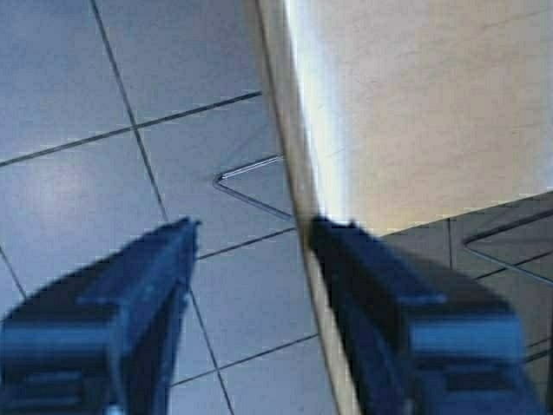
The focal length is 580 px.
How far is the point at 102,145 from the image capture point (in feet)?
3.19

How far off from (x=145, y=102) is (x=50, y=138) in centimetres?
16.5

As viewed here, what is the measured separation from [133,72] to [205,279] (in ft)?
1.43

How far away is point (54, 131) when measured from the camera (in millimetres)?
939

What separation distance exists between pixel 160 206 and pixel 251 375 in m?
0.50

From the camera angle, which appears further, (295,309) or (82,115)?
(295,309)

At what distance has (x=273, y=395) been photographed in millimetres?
1360

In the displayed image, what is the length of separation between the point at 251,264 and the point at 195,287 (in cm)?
12.3

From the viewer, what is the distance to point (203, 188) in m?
1.06

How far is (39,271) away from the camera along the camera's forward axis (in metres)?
1.04

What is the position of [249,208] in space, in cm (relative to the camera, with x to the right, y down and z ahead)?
(-5.1, 0.3, 109.9)

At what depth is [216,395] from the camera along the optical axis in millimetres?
1315

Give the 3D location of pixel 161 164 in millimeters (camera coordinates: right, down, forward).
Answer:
(-202, -76, 1013)

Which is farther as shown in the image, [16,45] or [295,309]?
[295,309]

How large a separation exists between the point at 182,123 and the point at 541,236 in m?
0.86

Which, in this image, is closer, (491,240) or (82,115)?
(82,115)

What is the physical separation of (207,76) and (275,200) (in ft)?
0.90

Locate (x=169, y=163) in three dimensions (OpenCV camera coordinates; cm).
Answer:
(-18.9, -7.8, 101.6)

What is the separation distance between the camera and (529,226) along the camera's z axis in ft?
4.21

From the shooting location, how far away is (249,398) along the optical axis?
134.5cm

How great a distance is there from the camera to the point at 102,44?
903 millimetres
